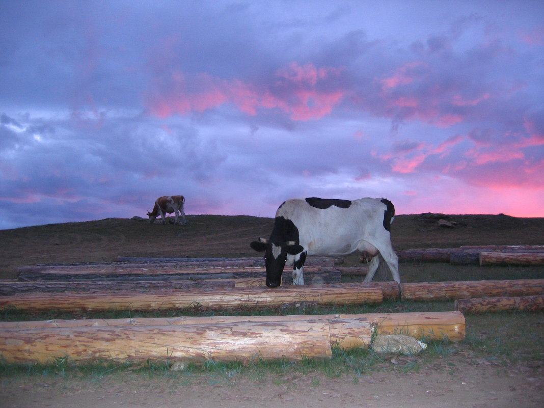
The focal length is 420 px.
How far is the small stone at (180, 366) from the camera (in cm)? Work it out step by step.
Endpoints: (171, 366), (188, 366)
Actual span ≈ 22.0 cm
Apparent span = 188 - 171 = 17 px
Distance from the camera = focal length · actual span / apparent span = 420 · 22.0 / 17 = 543.5 cm
